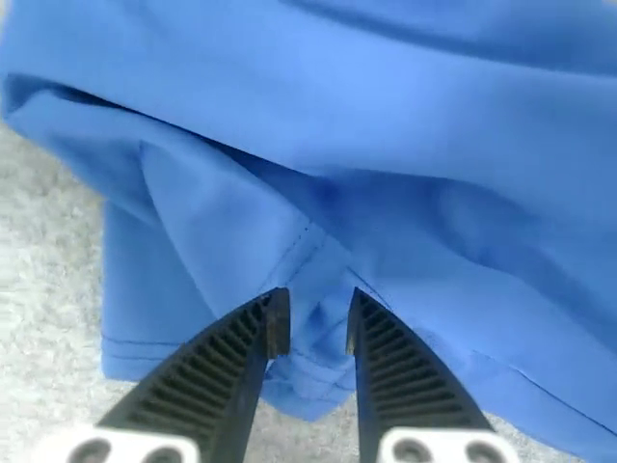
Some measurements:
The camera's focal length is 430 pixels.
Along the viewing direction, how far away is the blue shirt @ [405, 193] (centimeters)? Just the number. 14.8
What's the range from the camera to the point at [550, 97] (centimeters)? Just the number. 13.1
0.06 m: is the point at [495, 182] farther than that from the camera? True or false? true
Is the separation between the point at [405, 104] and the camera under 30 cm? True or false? true
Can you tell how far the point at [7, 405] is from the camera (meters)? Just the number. 0.190
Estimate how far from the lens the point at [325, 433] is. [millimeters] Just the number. 189
